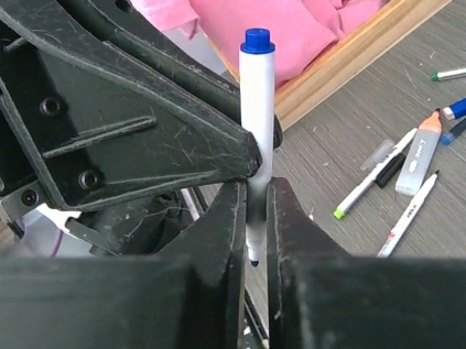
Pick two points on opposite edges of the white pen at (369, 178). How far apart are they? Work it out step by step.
Real size ≈ 12.8 cm
Edge pixels: (336, 216), (416, 127)
Size in the image = √((416 - 336)² + (216 - 127)²) = 120 px
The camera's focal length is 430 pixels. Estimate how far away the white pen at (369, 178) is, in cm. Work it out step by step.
Distance from the camera = focal length × real size / size in the image = 430 × 12.8 / 120 = 45.9 cm
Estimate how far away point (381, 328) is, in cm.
3.1
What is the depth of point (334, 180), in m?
0.486
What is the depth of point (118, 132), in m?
0.143
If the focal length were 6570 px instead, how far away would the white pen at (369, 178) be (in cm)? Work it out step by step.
Distance from the camera = focal length × real size / size in the image = 6570 × 12.8 / 120 = 700.8 cm
